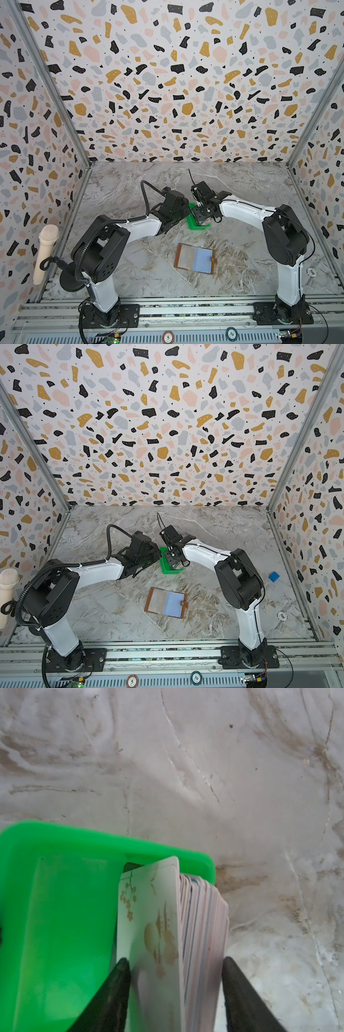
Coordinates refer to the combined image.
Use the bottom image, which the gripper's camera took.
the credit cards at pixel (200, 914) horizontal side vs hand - Right.
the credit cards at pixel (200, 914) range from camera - 82 mm.
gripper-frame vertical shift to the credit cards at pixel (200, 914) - Up: 31 mm.
